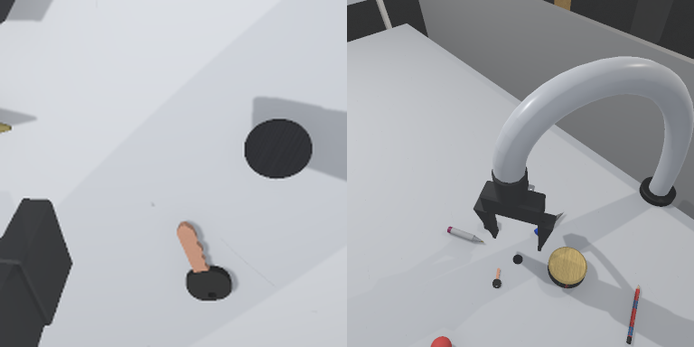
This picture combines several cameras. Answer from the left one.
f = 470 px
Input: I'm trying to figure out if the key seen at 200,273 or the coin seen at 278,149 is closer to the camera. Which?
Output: the coin
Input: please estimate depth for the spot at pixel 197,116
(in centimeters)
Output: ~15.3cm
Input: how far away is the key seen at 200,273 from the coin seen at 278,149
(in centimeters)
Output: ~6.7cm
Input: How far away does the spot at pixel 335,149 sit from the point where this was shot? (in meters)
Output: ~0.153m
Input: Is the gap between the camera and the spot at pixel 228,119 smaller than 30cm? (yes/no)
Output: yes
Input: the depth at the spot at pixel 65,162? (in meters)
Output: ~0.171m
